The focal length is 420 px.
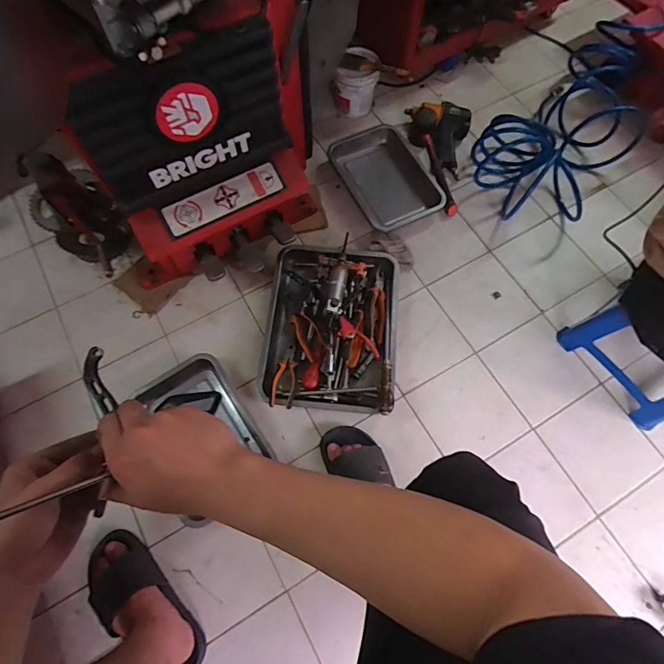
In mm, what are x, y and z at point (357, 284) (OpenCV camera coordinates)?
(62, -115, 1015)

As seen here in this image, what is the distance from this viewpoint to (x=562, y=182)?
1132 mm

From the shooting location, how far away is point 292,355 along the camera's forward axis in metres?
0.953

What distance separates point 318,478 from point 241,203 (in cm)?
64.5

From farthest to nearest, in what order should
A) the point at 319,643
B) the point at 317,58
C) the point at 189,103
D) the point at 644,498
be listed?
the point at 317,58 > the point at 644,498 > the point at 319,643 > the point at 189,103

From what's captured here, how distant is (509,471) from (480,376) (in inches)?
8.20

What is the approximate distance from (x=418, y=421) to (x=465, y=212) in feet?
1.891

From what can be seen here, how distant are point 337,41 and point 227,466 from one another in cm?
104.1

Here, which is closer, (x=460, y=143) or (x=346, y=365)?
(x=346, y=365)

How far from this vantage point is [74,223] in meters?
0.947

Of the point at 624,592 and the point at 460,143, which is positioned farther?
the point at 460,143

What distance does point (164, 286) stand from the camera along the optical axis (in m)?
1.028

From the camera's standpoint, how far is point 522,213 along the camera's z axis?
3.645 ft

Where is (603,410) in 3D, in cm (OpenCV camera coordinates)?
(60.5, 17.4, 93.0)

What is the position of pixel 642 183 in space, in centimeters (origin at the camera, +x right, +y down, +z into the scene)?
(87.8, -41.9, 118.0)

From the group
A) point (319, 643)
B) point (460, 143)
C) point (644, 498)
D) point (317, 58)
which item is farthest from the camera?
point (460, 143)

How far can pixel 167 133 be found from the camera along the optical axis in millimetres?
657

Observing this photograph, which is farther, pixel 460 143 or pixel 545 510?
pixel 460 143

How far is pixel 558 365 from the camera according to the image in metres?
0.965

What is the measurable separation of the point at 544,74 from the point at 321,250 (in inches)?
39.98

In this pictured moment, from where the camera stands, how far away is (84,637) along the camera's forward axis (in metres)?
0.753

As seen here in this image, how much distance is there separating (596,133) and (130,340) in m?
1.371

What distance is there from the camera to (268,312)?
98.0 centimetres
